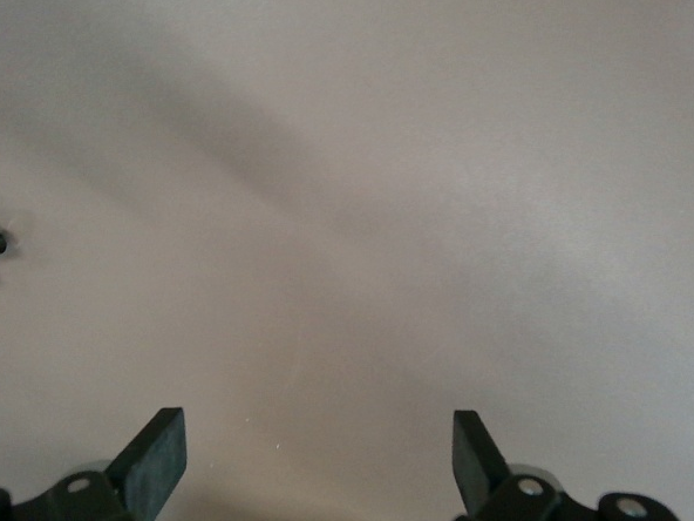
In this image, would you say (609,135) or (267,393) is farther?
(267,393)

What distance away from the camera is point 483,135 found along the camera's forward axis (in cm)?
29.0

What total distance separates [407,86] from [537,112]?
0.09 meters

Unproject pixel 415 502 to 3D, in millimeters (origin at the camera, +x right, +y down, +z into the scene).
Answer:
(61, 214, 398)

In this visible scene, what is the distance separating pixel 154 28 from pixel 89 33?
1.48 inches

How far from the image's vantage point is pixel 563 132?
29.1 cm

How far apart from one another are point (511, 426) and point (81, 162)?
14.71 inches

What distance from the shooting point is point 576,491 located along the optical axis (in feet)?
1.31

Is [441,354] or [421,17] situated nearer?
[421,17]

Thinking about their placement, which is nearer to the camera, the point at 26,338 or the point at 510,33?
the point at 510,33

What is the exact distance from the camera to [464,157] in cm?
29.5

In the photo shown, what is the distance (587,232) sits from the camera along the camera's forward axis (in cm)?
31.5

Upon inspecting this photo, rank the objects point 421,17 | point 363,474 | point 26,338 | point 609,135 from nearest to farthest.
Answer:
point 421,17
point 609,135
point 26,338
point 363,474

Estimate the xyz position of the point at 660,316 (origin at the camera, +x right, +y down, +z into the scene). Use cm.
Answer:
(23.6, 4.2, 33.9)

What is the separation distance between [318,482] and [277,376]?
0.370 feet

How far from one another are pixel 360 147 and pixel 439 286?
113 millimetres

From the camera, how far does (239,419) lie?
360 mm

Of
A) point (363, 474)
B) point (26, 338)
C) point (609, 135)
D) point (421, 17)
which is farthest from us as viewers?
point (363, 474)

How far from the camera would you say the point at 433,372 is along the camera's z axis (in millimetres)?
351

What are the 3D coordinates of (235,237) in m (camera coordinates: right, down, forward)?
(-0.076, -0.015, 0.308)

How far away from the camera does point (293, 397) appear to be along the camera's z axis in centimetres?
35.5

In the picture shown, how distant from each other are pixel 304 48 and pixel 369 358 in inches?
8.58

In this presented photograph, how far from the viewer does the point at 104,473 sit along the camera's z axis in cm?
11.4
